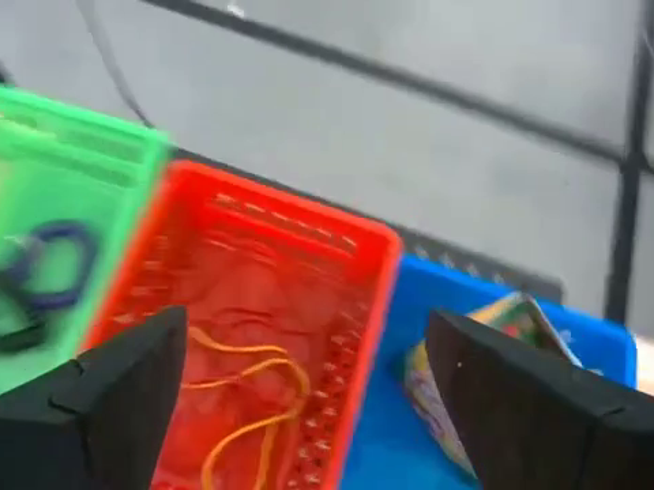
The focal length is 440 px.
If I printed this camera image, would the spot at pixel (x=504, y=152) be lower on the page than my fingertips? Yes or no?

No.

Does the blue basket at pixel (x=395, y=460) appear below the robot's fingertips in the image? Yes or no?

Yes.

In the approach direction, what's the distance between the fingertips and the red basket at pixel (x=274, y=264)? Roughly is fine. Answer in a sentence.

The gripper's remaining advance to be level with the red basket at pixel (x=274, y=264) is 0.13 meters.

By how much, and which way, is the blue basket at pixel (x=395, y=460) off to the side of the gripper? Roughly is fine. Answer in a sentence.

The sideways correction needed to align the end effector with the blue basket at pixel (x=395, y=460) is 0.05 meters right.

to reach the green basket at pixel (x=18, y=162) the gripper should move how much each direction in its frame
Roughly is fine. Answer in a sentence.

Your fingertips get to the green basket at pixel (x=18, y=162) if you move the hand 0.16 meters left, 0.01 meters up and 0.16 meters forward.

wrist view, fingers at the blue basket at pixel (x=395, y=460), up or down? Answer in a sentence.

To line up on the blue basket at pixel (x=395, y=460), the camera view shows the gripper should go down.

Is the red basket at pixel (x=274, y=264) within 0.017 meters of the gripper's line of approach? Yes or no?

No

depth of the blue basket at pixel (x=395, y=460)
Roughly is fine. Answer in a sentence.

The photo places the blue basket at pixel (x=395, y=460) at a depth of 0.22 meters.

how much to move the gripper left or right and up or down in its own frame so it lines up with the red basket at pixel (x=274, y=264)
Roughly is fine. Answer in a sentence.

The alignment correction needed for the red basket at pixel (x=274, y=264) in the gripper's frame is 0.01 meters left and 0.04 meters down.

